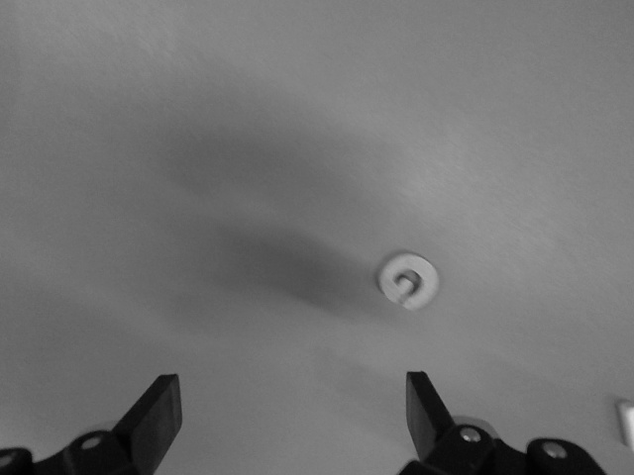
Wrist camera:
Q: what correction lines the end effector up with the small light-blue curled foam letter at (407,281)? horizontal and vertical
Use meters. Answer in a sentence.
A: I'd say 0.062 m right and 0.028 m up.
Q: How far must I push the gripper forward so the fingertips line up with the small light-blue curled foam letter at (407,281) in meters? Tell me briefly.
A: Approximately 0.061 m.
